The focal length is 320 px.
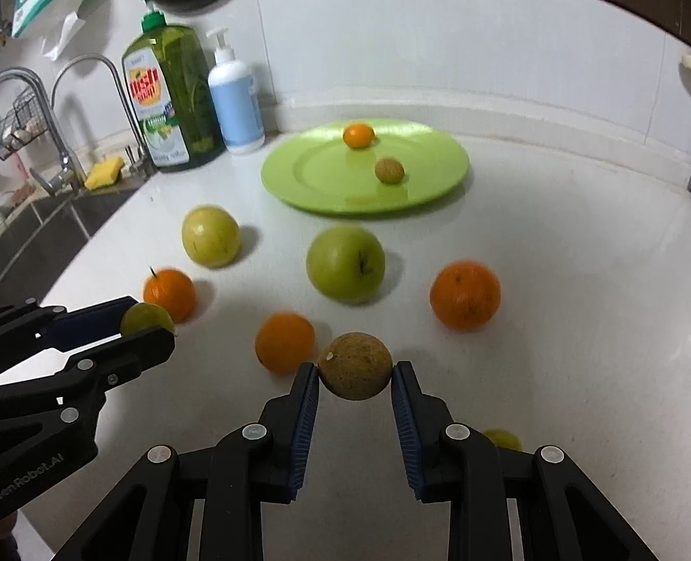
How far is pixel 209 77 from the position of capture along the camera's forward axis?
335 mm

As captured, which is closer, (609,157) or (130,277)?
(130,277)

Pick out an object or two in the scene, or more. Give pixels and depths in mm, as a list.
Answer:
- round brown fruit (355, 365): 112 mm

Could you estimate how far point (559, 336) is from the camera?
0.570 feet

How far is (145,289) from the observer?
19.9 cm

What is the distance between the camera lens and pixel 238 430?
3.02 inches

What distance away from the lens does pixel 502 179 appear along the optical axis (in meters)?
0.308

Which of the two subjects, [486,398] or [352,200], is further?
[352,200]

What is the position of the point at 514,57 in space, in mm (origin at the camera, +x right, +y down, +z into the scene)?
(218, -292, 303)

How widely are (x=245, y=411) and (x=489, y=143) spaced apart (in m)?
0.415

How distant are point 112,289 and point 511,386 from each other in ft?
1.096

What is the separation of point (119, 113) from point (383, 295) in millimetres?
663

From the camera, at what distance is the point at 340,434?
0.501 ft

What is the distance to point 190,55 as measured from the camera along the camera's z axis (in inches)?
12.28

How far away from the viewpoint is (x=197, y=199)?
1.128 ft

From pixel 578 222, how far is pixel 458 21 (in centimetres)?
28.7

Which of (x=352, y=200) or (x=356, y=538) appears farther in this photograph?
(x=352, y=200)

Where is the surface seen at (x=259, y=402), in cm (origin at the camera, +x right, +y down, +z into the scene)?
(-4.9, 6.9, 16.9)
